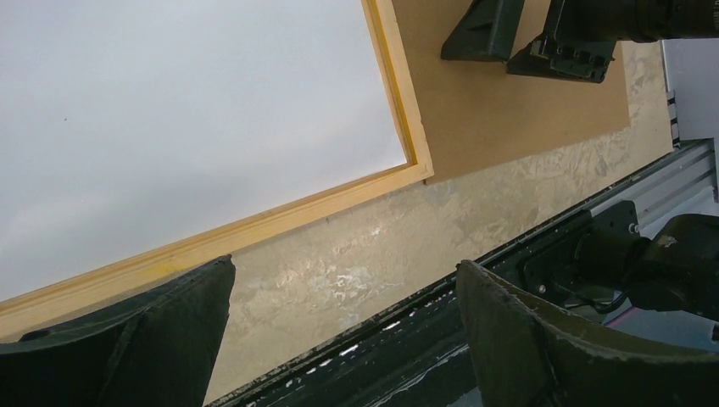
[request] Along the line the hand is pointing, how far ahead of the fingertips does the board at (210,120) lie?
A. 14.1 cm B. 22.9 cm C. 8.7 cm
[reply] A. 14.1 cm
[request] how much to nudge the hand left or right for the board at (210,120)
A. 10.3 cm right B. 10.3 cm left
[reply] B. 10.3 cm left
